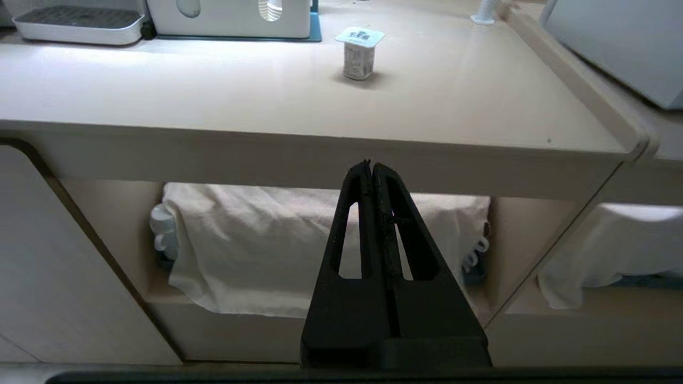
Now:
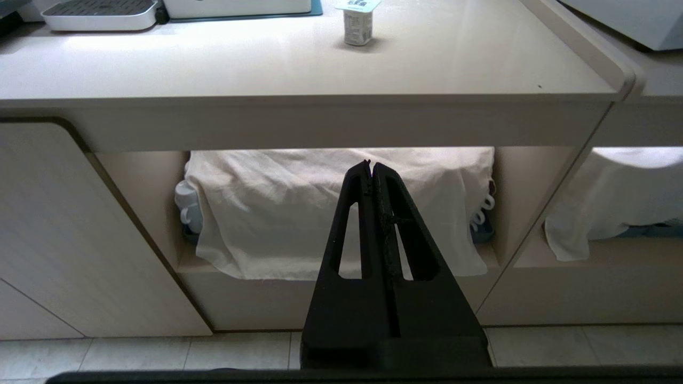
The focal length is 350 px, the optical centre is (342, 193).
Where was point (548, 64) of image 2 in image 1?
[557, 115]
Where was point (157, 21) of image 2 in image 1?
[142, 36]
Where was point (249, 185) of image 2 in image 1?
[232, 213]
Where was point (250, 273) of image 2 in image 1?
[226, 307]
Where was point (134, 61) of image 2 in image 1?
[112, 80]
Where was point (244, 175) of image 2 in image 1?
[227, 202]
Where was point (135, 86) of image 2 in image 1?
[108, 110]
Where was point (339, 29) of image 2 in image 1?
[338, 60]
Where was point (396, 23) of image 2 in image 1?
[398, 56]
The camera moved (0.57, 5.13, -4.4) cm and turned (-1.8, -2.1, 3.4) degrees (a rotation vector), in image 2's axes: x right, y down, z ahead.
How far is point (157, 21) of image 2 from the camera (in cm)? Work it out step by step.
Same point in image 1: (142, 36)
Lens distortion: small
Without the rotation = (142, 36) rotated by (1.8, 2.1, -3.4) degrees = (147, 38)
Parallax in y = 38 - 21 = 17 px
Pixels from centre = 38 - 193 = -155 px
Depth = (focal length * move down - pixels from centre * move ahead) / parallax = (350 * 5.13 - (-155) * (-4.4)) / 17 = (1795.5 - 682) / 17 = 1113.5 / 17 = 65.5 cm
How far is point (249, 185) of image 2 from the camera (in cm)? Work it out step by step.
Same point in image 1: (232, 213)
Lens distortion: small
Without the rotation = (232, 213) rotated by (1.8, 2.1, -3.4) degrees = (247, 208)
Parallax in y = 208 - 185 = 23 px
Pixels from centre = 208 - 193 = 15 px
Depth = (focal length * move down - pixels from centre * move ahead) / parallax = (350 * 5.13 - 15 * (-4.4)) / 23 = (1795.5 - (-66)) / 23 = 1861.5 / 23 = 80.9 cm
